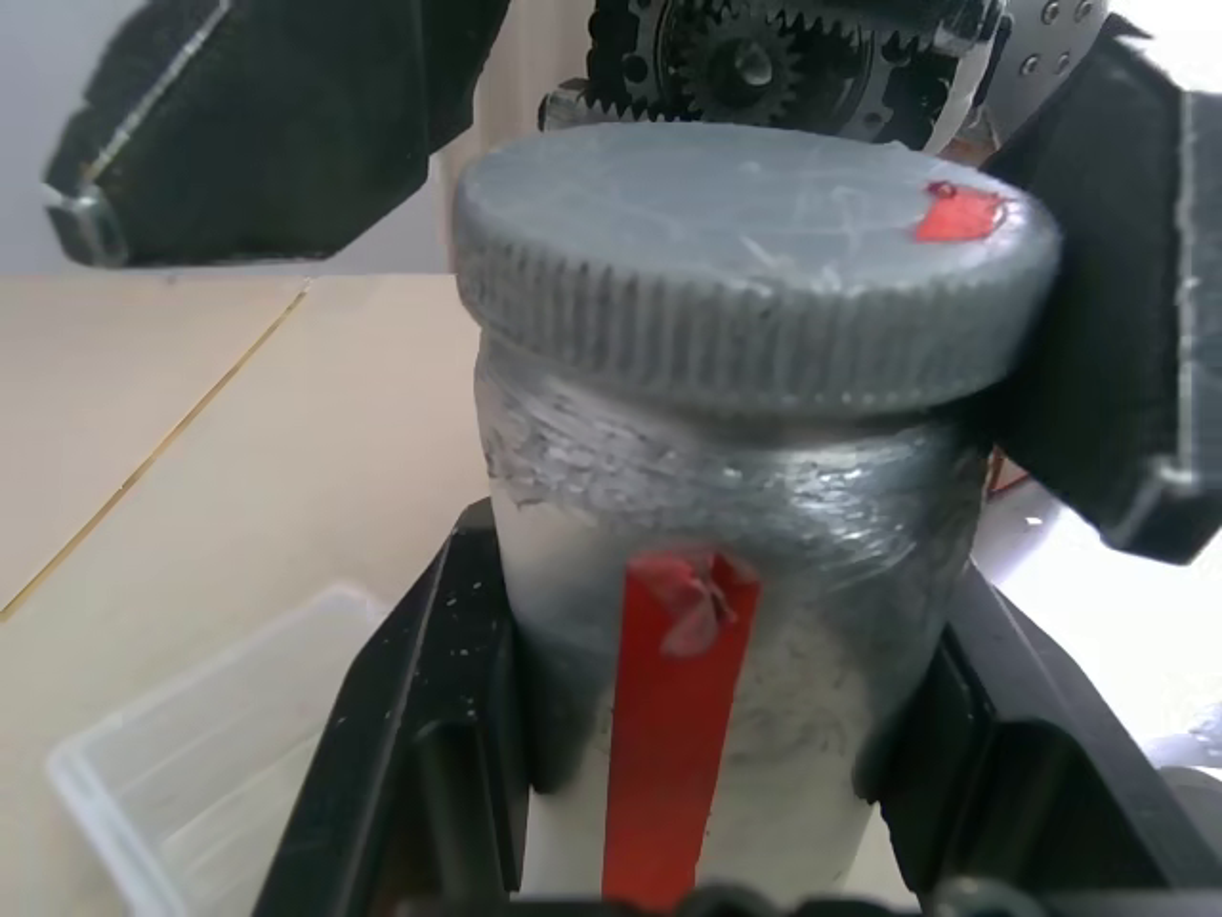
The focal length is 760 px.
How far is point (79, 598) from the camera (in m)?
0.309
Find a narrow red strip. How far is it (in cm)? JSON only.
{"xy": [659, 812], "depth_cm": 6.8}
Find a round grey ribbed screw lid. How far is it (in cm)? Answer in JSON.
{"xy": [701, 319], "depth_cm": 5.0}
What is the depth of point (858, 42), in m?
0.096
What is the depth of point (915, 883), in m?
0.070
